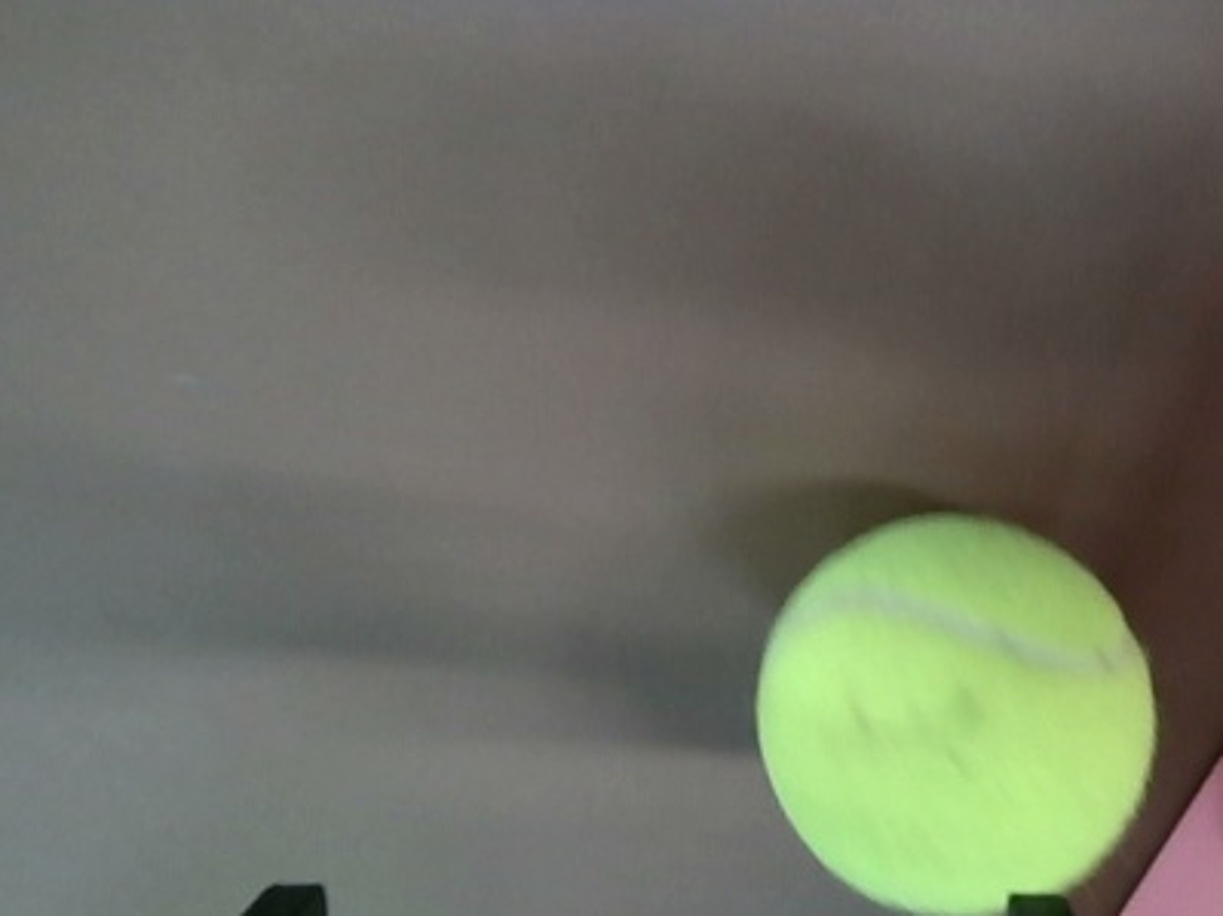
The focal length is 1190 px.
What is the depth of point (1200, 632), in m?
0.24
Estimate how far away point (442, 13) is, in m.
0.16
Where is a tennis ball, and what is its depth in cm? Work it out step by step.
Position in the image: (954, 709)
Opposite edges: (770, 779), (1140, 651)
Size in pixels = sqrt((1140 - 770)**2 + (779 - 651)**2) = 392 px
Physical size ~ 6.5 cm
Depth = focal length * physical size / size in pixels = 1190 * 6.5 / 392 = 19.7 cm
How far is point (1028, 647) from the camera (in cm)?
18.6
